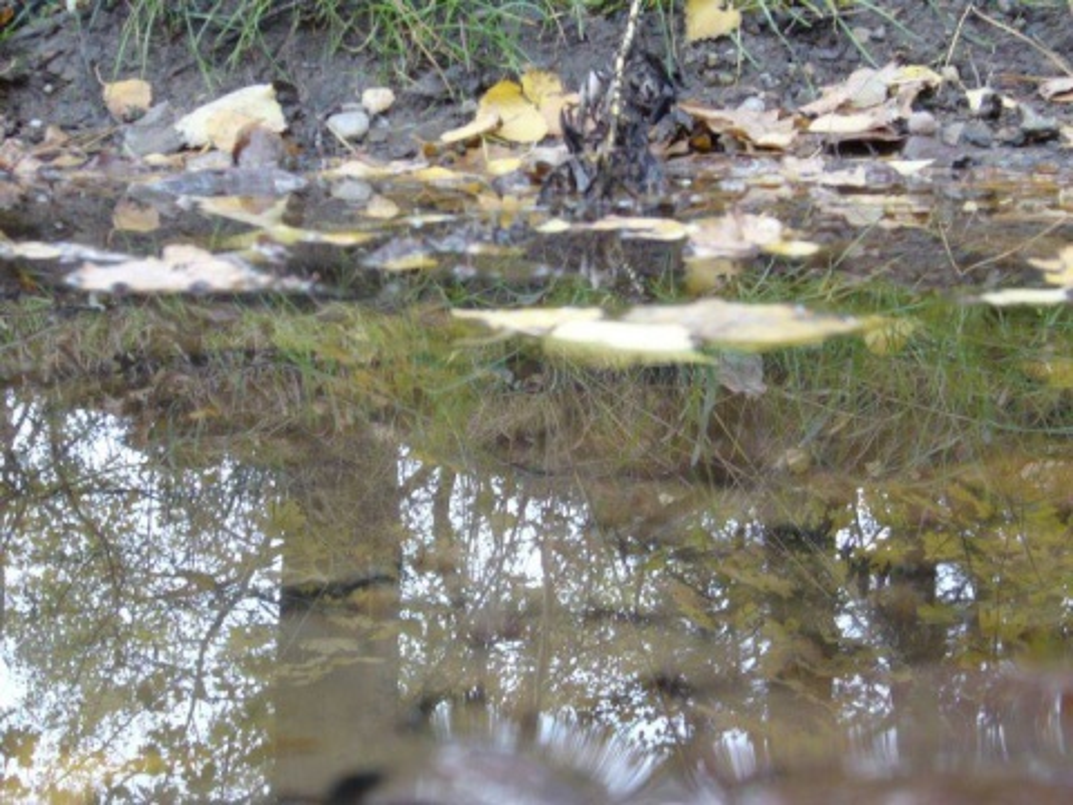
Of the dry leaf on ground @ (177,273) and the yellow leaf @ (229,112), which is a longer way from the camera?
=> yellow leaf
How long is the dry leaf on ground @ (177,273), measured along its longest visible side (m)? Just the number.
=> 0.091
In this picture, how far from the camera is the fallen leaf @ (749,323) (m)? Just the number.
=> 0.691
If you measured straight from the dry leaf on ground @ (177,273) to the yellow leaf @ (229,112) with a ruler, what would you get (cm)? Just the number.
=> 35.5
